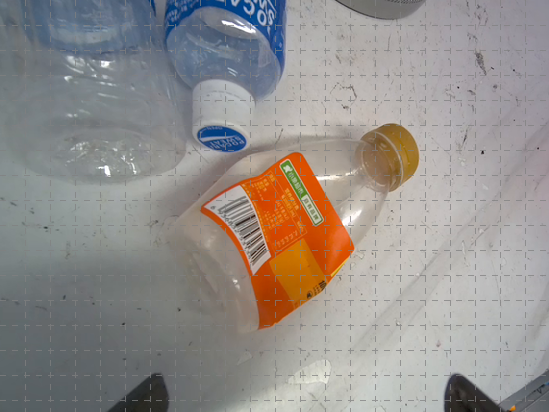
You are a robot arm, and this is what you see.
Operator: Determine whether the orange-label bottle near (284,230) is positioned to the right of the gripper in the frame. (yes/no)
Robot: no
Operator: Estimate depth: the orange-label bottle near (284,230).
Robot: It's 6.1 inches away.
